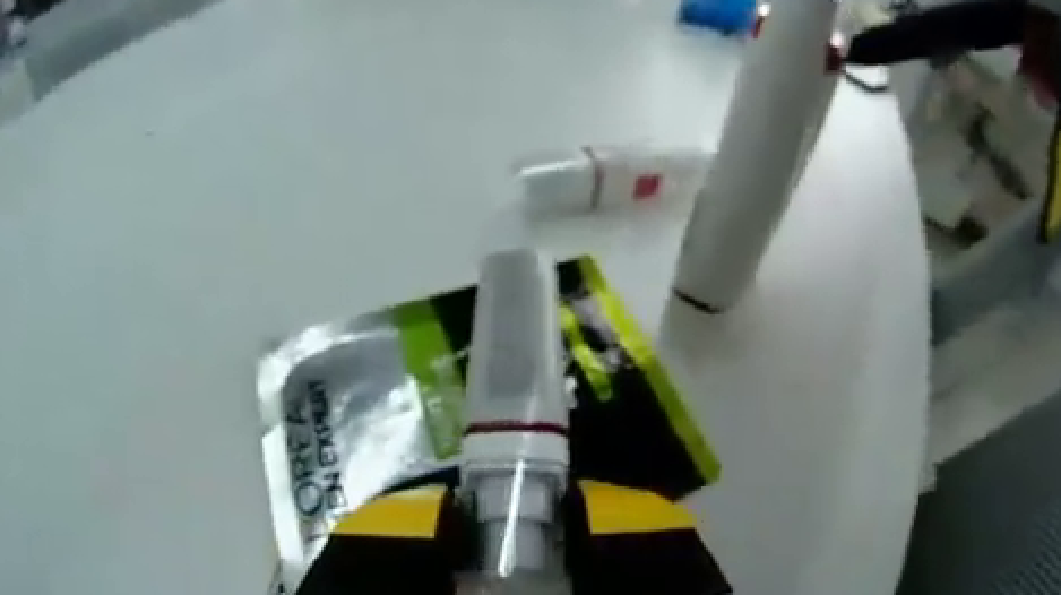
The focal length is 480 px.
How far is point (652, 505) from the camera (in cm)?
9.0
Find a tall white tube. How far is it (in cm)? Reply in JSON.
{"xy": [781, 89], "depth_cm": 10.2}
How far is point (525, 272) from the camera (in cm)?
17.6
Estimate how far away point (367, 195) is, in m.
0.26
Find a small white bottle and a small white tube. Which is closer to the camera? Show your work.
Small white bottle: at (596, 177), depth ≈ 24.0 cm
Small white tube: at (516, 437), depth ≈ 12.2 cm
Comparison: 12.2 < 24.0
Closer to the camera: small white tube
